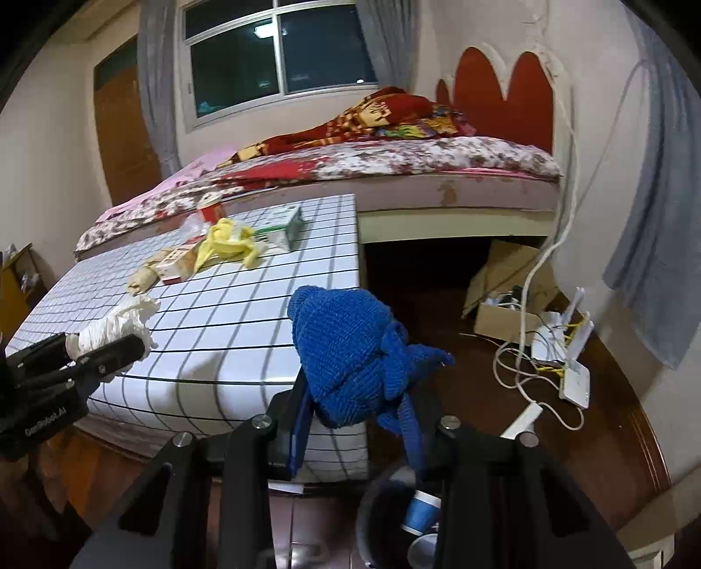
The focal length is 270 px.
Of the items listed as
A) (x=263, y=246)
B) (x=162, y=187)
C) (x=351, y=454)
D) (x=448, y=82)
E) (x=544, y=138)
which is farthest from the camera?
(x=448, y=82)

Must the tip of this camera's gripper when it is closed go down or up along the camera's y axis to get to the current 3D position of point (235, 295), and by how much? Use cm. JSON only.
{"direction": "up", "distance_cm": 4.4}

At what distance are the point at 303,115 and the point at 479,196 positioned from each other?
1.689 meters

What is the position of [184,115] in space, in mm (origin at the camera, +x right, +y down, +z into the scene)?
(-1438, -1586, 1541)

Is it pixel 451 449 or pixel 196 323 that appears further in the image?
pixel 196 323

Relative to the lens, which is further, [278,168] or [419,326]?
[419,326]

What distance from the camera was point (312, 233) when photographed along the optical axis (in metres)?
0.424

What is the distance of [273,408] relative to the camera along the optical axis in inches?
3.40

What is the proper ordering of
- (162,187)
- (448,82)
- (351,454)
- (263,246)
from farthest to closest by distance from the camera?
(448,82)
(162,187)
(263,246)
(351,454)

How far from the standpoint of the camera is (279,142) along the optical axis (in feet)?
4.447

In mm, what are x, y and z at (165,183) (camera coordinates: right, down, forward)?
(-998, -631, 1075)

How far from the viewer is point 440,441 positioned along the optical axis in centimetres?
7.1

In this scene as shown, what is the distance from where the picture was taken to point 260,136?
174.8 cm

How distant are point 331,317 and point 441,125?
4.826 ft

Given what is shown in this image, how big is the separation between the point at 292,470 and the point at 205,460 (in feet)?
0.089

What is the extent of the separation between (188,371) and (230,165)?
4.460 feet

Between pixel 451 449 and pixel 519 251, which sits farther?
pixel 519 251

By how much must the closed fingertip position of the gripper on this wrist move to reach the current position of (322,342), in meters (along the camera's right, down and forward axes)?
(-0.012, -0.022, -0.032)

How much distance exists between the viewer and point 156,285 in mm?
373

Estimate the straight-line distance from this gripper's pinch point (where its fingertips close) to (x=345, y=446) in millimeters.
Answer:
158

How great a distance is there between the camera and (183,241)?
42.9 centimetres

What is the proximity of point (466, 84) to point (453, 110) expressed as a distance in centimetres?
19.5

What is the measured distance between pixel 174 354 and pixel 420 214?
68.4 centimetres

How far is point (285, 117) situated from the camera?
1.686m

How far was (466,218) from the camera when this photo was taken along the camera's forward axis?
72.5 cm

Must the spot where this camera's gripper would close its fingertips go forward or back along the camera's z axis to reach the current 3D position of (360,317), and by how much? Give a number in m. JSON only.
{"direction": "back", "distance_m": 0.027}

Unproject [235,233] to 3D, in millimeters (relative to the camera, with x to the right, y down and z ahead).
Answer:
(-172, -100, 360)
